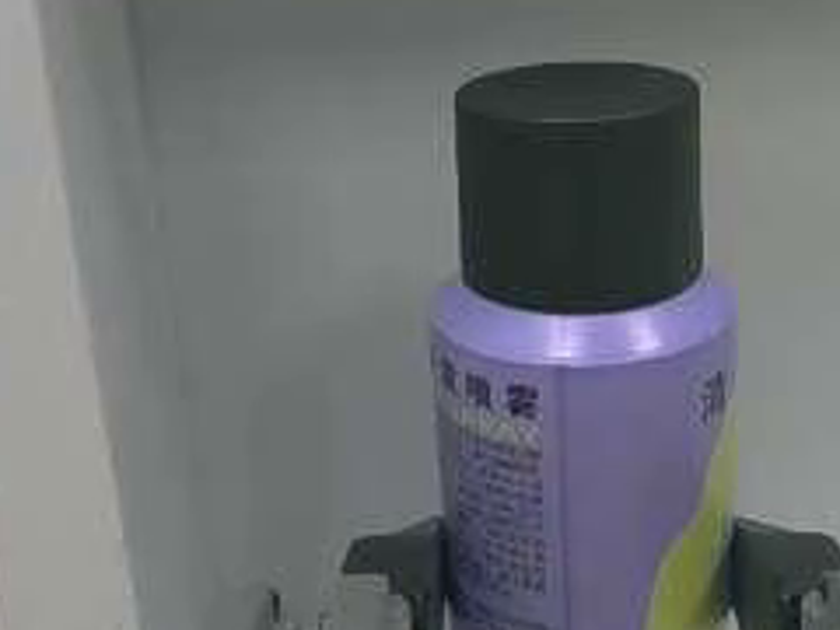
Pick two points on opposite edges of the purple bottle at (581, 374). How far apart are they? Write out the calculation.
Physical size ≈ 4.0 cm
Edge pixels: (435, 374), (733, 374)
Size in the image = 733 − 435 = 298 px
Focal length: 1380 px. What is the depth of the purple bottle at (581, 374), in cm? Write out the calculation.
Distance from the camera = focal length × physical size ÷ size in the image = 1380 × 4.0 ÷ 298 = 18.5 cm
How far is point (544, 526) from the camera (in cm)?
18.3
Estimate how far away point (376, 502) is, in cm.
26.8
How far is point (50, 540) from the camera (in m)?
0.16
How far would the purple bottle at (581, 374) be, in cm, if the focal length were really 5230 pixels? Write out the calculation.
Distance from the camera = focal length × physical size ÷ size in the image = 5230 × 4.0 ÷ 298 = 70.2 cm
